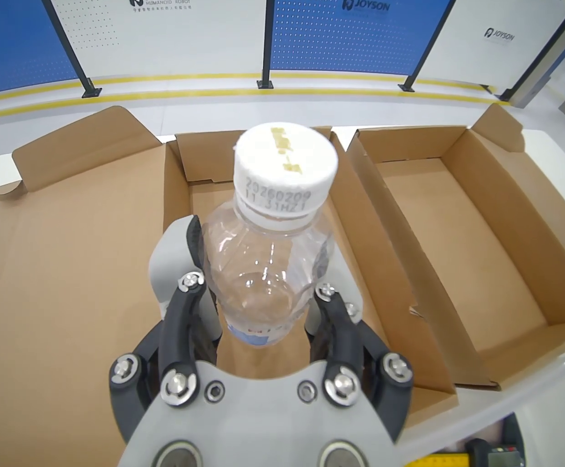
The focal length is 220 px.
<question>From where this photo was taken, how far away is point (186, 51), in cm? Answer in a sentence.</question>
<answer>The depth is 162.6 centimeters.</answer>
<question>What's the z-distance of the caliper at (475, 457) from the camera, in cm? Answer in a sentence.</question>
<answer>It's roughly 18.1 centimeters from the lens.</answer>
<question>If you stretched a string from the caliper at (475, 457) straight to the bottle at (284, 169), how long would it be, in cm? Tell me briefly.</question>
<answer>approx 31.5 centimeters</answer>
<question>depth from camera for the bottle at (284, 169)
Report lengths in cm. Tell me briefly.</question>
<answer>Close to 7.1 centimeters.</answer>
<question>Tell me which of point (122, 318) and point (360, 38) sits nearer to the lens. Answer in a sentence.</question>
<answer>Point (122, 318) sits closer.</answer>
